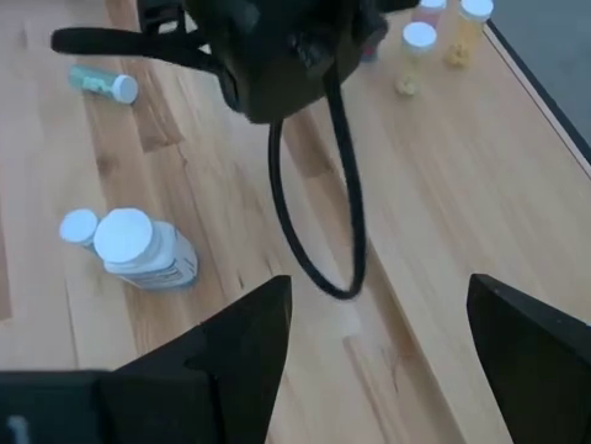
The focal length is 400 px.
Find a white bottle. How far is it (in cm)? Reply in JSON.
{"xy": [144, 250], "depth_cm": 26.4}
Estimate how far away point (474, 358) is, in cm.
28.1
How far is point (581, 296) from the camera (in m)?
0.300
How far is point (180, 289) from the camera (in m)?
0.337
